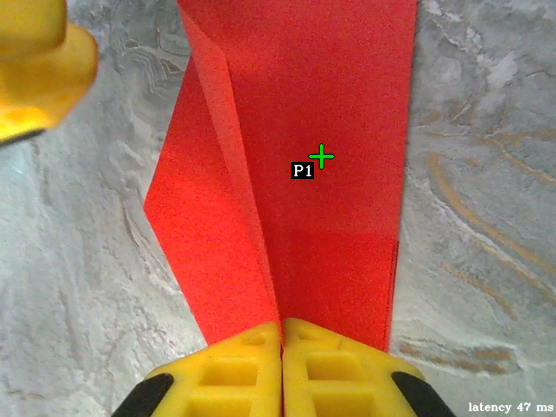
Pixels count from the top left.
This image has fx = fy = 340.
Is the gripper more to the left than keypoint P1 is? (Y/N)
Y.
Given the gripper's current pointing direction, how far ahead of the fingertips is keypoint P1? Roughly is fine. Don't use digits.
Thirty-one millimetres.
